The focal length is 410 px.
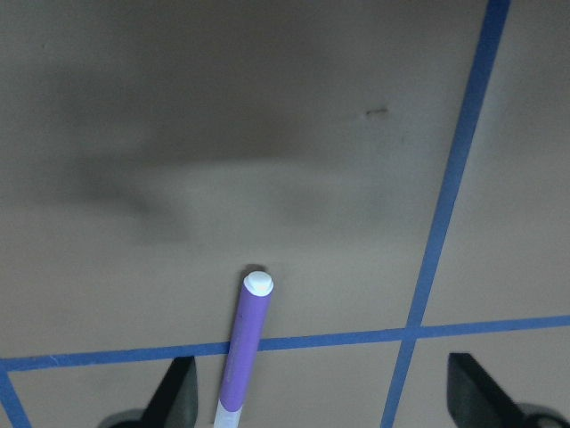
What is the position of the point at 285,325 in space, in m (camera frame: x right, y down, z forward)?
(-0.001, 0.064, 0.238)

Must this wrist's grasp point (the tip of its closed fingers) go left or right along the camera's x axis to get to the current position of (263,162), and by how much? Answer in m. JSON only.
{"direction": "left", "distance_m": 0.023}

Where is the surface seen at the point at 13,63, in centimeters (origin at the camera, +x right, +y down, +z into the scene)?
(-10.1, -5.6, 15.2)

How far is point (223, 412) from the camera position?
0.823 feet

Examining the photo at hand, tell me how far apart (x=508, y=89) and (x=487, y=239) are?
82mm

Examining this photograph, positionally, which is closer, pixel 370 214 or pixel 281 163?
pixel 281 163

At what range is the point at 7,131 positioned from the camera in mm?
163

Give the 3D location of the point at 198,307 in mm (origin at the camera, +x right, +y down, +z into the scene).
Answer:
(-48, 49, 222)

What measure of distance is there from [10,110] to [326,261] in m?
0.156

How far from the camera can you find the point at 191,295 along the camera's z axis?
217mm

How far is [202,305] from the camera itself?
222 millimetres

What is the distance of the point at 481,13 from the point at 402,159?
0.219 feet

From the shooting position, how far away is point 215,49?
0.524ft

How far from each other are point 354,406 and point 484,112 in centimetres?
20.8

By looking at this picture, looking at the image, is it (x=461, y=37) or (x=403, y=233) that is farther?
(x=403, y=233)

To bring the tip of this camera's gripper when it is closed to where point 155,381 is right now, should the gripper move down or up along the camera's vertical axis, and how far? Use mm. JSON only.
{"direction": "down", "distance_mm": 41}

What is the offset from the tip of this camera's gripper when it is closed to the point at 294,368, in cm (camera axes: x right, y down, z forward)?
(-0.8, 3.8, 9.7)

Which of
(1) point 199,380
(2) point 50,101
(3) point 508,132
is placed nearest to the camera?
(2) point 50,101

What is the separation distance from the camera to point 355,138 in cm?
18.7

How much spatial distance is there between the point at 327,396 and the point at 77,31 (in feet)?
0.815

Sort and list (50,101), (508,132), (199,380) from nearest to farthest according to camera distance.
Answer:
(50,101)
(508,132)
(199,380)

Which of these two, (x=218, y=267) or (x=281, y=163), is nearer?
(x=281, y=163)

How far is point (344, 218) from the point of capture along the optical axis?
20.7 centimetres

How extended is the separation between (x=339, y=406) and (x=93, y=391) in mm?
157

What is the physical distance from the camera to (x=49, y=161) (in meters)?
0.172

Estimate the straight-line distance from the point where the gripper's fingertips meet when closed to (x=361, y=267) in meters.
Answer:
0.076

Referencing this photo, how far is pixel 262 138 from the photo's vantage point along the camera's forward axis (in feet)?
0.592
